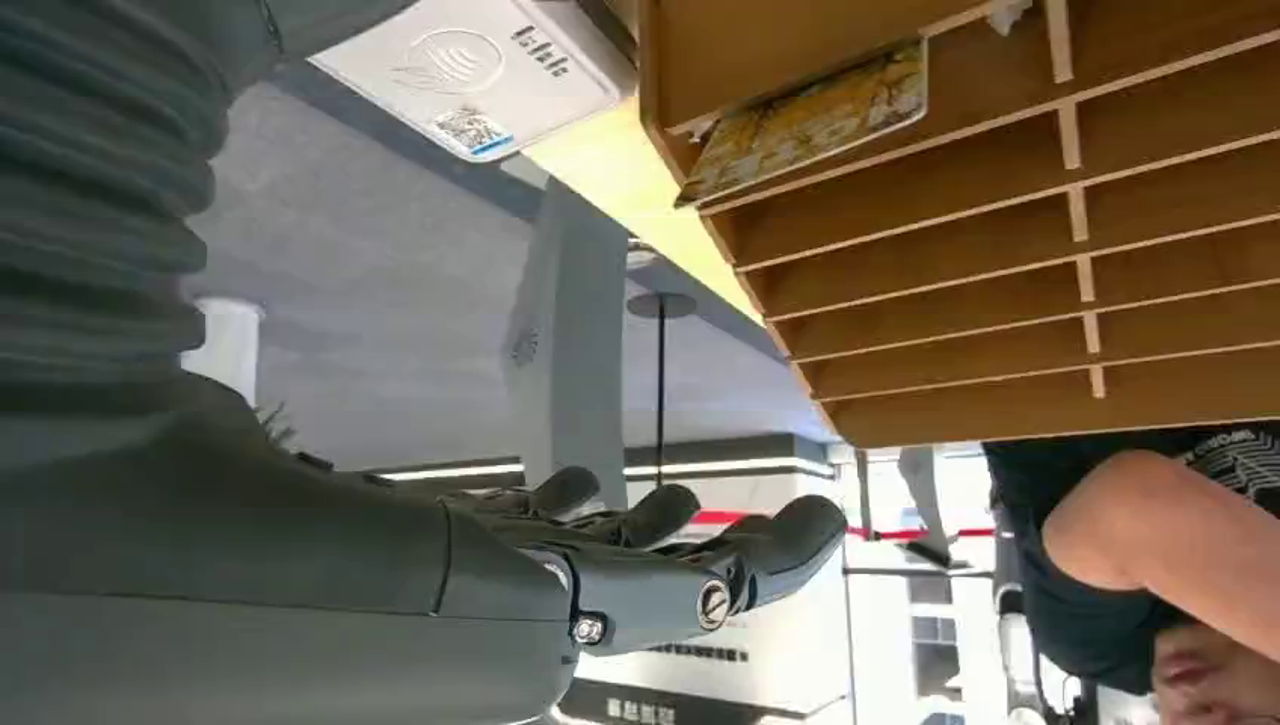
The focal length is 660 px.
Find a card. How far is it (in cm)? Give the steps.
Location: (806, 130)
Opposite edges: (692, 170), (927, 73)
Size in the image = √((927 - 692)² + (170 - 73)²) = 254 px
Actual size ≈ 5.4 cm
Distance = focal length · actual size / size in the image = 660 · 5.4 / 254 = 14.0 cm
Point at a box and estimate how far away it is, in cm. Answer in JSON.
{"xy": [492, 73], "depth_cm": 21.9}
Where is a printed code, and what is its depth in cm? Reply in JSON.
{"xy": [471, 127], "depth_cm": 24.6}
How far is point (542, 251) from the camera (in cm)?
145.0
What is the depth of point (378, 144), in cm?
159.7
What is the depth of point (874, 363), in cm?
25.2
